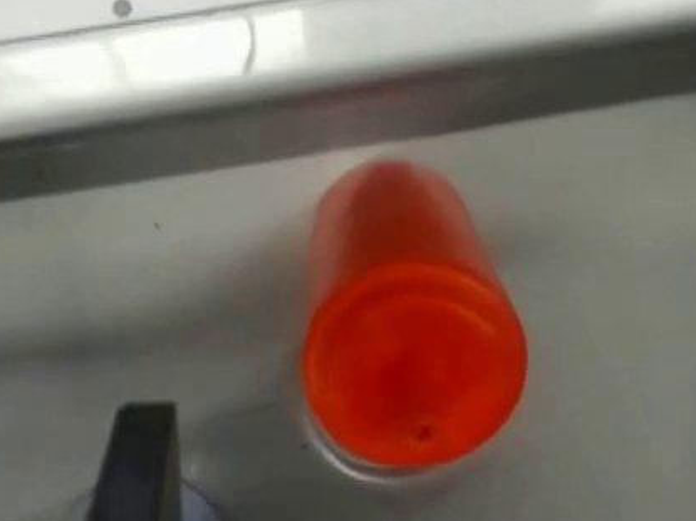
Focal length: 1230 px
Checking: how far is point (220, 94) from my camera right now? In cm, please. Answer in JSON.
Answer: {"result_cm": 19.9}
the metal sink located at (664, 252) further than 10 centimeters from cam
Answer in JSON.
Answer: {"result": true}
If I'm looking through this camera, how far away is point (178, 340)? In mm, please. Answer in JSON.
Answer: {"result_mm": 276}
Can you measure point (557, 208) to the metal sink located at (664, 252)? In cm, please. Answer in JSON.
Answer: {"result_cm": 2.6}
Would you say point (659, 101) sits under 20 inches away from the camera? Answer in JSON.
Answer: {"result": true}
